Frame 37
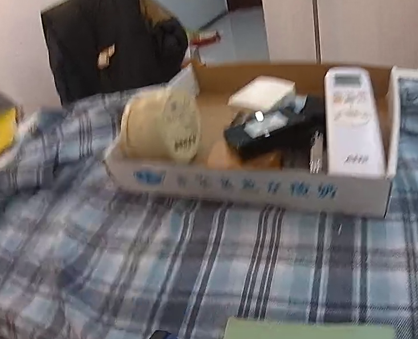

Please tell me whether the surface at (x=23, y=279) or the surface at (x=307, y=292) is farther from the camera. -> surface at (x=23, y=279)
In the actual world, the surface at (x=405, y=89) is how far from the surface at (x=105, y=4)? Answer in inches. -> 55.4
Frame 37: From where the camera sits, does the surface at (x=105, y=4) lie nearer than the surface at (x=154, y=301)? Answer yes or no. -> no
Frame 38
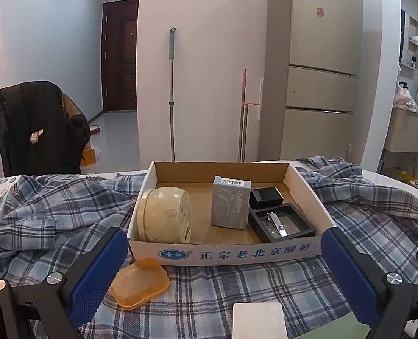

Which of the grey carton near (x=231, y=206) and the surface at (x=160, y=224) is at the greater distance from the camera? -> grey carton near (x=231, y=206)
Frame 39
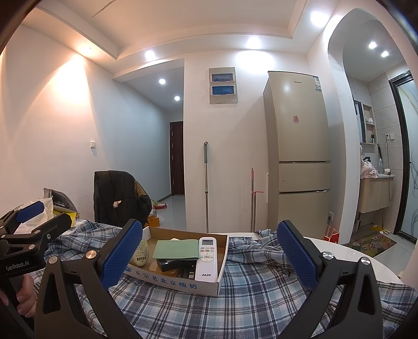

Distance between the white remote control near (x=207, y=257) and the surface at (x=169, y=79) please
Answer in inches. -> 113.5
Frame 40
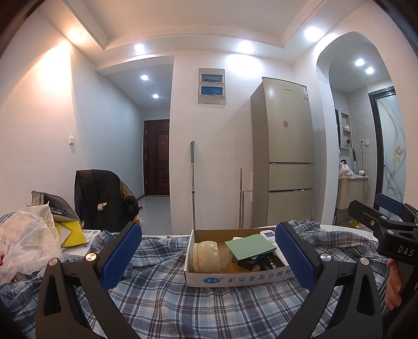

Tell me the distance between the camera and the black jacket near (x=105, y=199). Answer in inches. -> 47.7
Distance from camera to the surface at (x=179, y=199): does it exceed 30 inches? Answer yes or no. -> yes
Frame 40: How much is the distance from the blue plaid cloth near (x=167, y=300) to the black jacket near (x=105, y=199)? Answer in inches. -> 52.4
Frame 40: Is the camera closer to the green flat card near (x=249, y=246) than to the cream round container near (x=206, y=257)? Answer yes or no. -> no
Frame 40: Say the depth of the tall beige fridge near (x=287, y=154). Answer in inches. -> 51.1
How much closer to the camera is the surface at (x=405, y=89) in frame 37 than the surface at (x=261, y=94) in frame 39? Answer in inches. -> 50.3
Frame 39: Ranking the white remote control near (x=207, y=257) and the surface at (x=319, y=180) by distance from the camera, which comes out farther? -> surface at (x=319, y=180)
